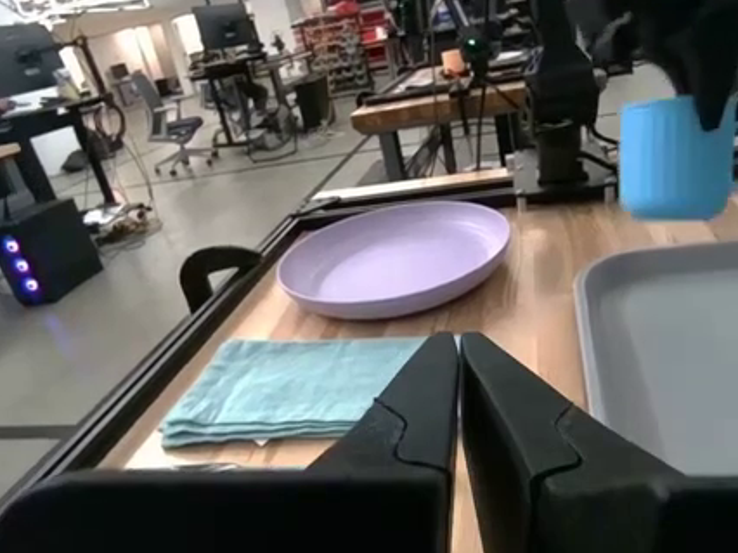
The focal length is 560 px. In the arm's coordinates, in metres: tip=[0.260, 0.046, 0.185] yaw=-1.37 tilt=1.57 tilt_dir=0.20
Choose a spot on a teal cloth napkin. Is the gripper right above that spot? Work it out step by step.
Teal cloth napkin: at (279, 389)
Where the gripper would land: below the image
Offset right in the image ≈ -0.155 m
Offset up in the image ≈ 0.294 m
Image right, in the arm's axes = (cos(yaw), sin(yaw)) = (cos(-1.37), sin(-1.37)) = (0.199, -0.980)
Image up, in the arm's axes = (-sin(yaw), cos(yaw)) = (0.980, 0.199)
Move = offset right × image right + offset up × image up = -0.155 × (0.199, -0.980) + 0.294 × (0.980, 0.199) = (0.257, 0.210) m
Target = tip + move = (0.260, 0.046) + (0.257, 0.210) = (0.517, 0.256) m
Distance to move = √(0.257² + 0.210²) = 0.332 m
Lined up (within 0.02 m)? 0.332 ≥ 0.02, so no
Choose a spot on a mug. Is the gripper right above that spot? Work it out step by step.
Mug: at (676, 156)
Where the gripper would land: below the image
Offset right in the image ≈ 0.183 m
Offset up in the image ≈ 0.332 m
Image right, in the arm's axes = (cos(yaw), sin(yaw)) = (cos(-1.37), sin(-1.37)) = (0.199, -0.980)
Image up, in the arm's axes = (-sin(yaw), cos(yaw)) = (0.980, 0.199)
Move = offset right × image right + offset up × image up = 0.183 × (0.199, -0.980) + 0.332 × (0.980, 0.199) = (0.362, -0.113) m
Target = tip + move = (0.260, 0.046) + (0.362, -0.113) = (0.622, -0.067) m
Distance to move = √(0.362² + (-0.113)²) = 0.379 m
Lined up (within 0.02 m)? 0.379 ≥ 0.02, so no
